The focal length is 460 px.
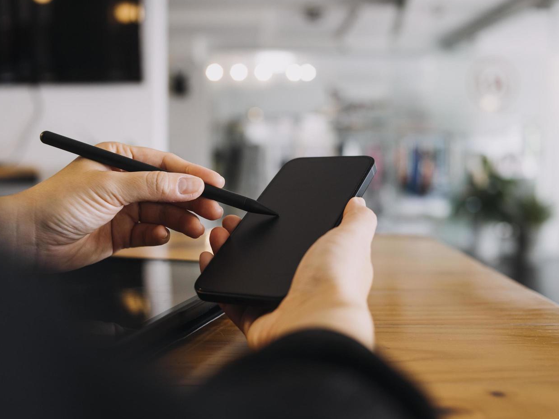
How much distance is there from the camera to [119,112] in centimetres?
244

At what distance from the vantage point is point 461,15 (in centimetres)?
382

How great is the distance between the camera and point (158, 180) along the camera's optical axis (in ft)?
1.70

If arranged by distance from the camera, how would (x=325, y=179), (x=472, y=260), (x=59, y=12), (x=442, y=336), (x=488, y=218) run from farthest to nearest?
(x=488, y=218) > (x=59, y=12) > (x=472, y=260) > (x=325, y=179) > (x=442, y=336)

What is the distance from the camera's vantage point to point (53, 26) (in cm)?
233

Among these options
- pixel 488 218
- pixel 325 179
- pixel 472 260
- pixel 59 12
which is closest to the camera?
pixel 325 179

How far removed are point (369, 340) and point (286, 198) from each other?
27 cm

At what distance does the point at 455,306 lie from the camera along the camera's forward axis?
0.49 metres

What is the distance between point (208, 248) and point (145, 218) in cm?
16

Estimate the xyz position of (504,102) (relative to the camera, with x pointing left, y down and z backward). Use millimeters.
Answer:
(-1827, -869, -3793)

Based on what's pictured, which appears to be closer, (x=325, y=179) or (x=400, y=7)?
(x=325, y=179)

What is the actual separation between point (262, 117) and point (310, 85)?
1.56 ft

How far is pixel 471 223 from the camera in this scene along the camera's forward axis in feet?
12.4

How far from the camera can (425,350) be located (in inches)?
14.2

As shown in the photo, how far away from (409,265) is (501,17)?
3749 mm

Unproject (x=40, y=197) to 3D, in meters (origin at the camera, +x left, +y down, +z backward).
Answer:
(0.28, -0.01, -0.53)

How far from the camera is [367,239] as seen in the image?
385 mm

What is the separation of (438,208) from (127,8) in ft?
9.03

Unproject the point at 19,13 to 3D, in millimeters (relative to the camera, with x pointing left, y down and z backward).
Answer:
(1321, -994, -2317)

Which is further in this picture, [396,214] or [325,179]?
[396,214]

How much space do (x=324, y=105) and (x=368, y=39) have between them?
93 centimetres

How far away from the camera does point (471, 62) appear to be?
3.79 metres

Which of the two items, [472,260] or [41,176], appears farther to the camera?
[41,176]
